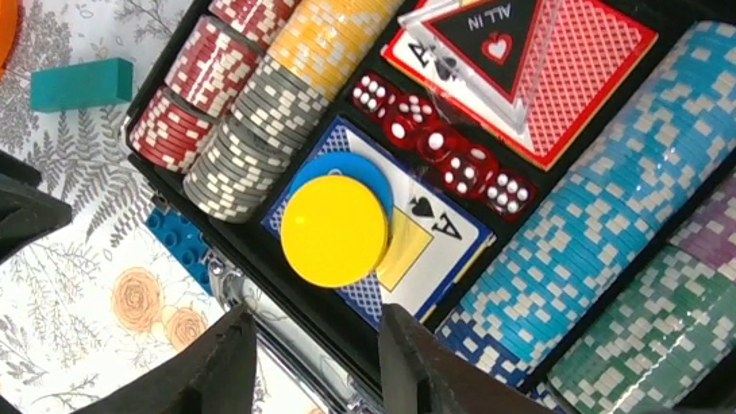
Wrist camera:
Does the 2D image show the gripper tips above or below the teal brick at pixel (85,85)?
Below.

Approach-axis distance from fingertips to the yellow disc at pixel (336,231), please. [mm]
Approx. 89mm.

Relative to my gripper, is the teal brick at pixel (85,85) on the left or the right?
Left.

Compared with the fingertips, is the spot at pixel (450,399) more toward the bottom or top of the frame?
Bottom.

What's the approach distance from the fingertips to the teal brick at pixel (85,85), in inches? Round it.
Approx. 9in.

